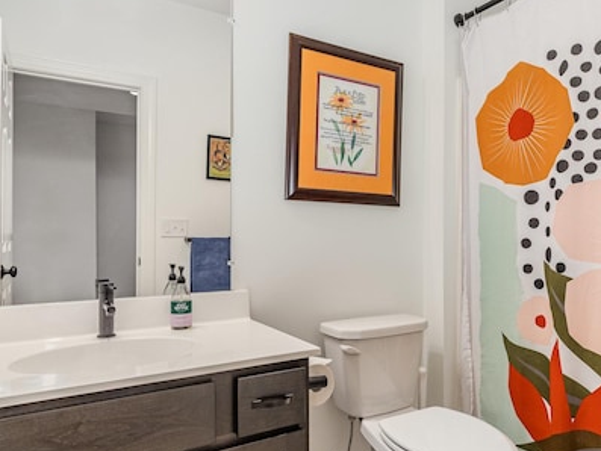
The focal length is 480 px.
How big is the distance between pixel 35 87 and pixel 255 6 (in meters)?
0.78

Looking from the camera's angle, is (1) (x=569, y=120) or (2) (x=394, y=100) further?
(2) (x=394, y=100)

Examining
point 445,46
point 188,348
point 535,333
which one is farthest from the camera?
point 445,46

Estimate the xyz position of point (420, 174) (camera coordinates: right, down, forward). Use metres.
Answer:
(0.55, -0.23, 2.16)

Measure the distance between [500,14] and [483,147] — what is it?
530mm

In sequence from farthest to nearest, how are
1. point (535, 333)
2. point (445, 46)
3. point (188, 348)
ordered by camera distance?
point (445, 46), point (535, 333), point (188, 348)

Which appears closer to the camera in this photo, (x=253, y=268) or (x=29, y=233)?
(x=29, y=233)

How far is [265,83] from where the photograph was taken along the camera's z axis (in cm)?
183

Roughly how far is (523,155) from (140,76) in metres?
1.38

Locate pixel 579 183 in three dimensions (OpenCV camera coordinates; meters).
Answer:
(0.96, -0.14, 1.55)

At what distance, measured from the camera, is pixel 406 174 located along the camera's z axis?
83.7 inches

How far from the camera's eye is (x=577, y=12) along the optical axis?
158cm

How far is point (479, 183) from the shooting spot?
192 cm

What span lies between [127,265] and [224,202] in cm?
38

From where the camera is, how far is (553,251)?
1629 millimetres

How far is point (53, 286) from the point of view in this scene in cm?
153

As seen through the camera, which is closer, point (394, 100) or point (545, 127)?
point (545, 127)

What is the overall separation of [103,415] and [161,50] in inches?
45.7

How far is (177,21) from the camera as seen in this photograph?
1709 mm

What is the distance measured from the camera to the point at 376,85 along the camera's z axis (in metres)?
2.03

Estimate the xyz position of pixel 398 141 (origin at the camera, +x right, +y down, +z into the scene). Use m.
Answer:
(0.44, -0.37, 2.07)

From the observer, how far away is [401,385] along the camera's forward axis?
182 cm

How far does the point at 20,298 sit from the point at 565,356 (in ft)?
5.71
